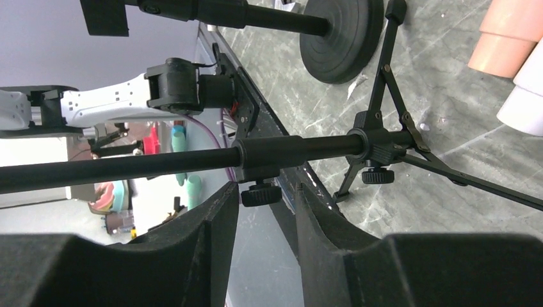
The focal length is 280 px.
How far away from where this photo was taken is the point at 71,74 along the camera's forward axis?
65.1cm

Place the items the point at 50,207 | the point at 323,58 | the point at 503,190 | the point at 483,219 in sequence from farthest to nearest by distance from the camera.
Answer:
the point at 50,207, the point at 323,58, the point at 483,219, the point at 503,190

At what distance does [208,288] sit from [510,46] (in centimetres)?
19.0

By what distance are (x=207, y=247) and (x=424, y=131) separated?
7.88 inches

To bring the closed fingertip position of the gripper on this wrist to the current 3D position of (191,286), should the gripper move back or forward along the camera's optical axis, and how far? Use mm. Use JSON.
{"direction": "back", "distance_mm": 81}

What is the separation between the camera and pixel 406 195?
9.37 inches

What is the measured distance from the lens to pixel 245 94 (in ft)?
1.59

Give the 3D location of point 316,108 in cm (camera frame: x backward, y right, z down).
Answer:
(-33.6, 4.8, -5.3)

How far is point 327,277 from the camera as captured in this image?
0.175ft

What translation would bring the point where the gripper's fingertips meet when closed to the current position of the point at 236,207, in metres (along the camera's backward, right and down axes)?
(0.014, -0.014, 0.008)

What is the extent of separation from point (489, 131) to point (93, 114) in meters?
0.57

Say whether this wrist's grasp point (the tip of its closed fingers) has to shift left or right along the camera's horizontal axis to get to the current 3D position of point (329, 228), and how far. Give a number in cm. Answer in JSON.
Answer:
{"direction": "right", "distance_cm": 2.2}

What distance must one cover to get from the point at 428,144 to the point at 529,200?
2.88 inches

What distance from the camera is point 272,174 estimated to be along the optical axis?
150 millimetres

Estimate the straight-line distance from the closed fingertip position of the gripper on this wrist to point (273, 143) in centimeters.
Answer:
2.4

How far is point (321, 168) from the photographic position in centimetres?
33.6

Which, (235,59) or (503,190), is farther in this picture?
(235,59)

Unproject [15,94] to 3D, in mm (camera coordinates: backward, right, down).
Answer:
(-463, -439, -97)

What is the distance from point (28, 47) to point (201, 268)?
29.68 inches

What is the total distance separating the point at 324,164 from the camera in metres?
0.33

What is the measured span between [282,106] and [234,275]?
1.460 ft

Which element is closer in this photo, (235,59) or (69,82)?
(235,59)

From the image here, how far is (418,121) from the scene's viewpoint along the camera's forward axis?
0.731 ft

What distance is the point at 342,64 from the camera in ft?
0.89

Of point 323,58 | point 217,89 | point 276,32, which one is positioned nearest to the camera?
point 323,58

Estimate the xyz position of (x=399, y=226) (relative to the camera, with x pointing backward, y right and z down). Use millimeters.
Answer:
(-247, 110, 67)

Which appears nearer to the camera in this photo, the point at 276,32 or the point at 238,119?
the point at 276,32
